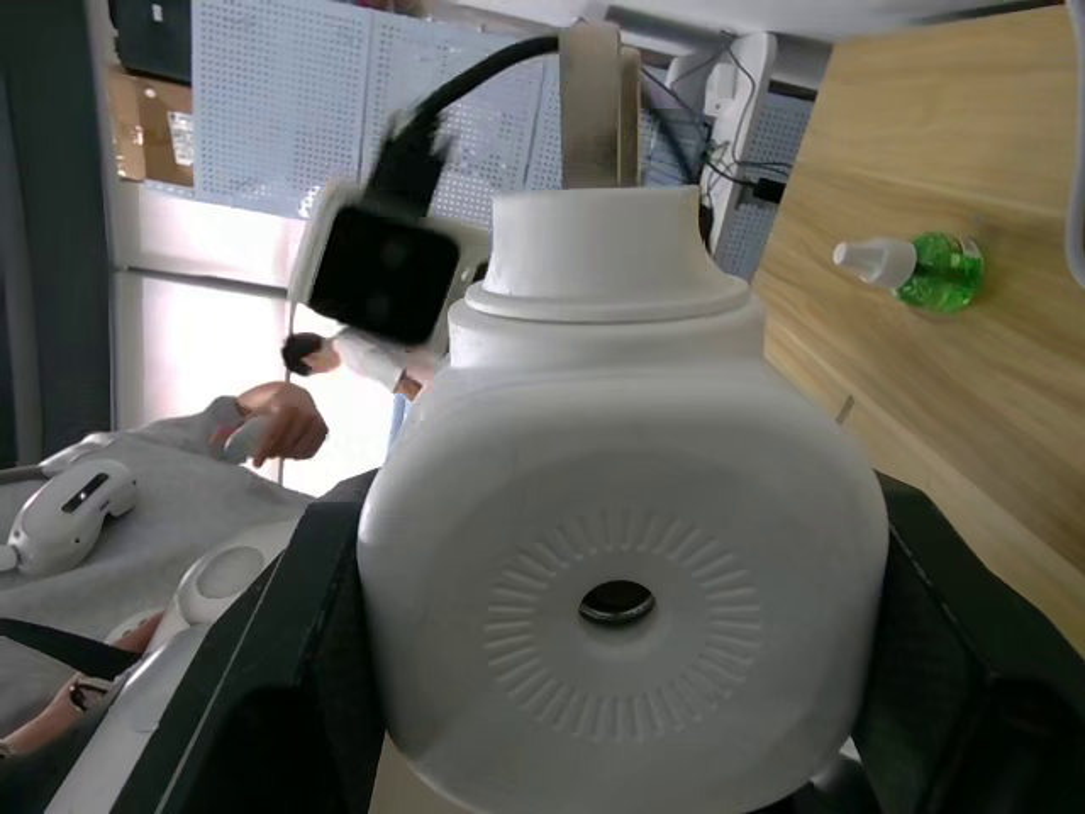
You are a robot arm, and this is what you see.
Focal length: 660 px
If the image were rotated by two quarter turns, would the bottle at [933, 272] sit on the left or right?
Left

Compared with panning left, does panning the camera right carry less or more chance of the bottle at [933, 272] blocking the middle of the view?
More

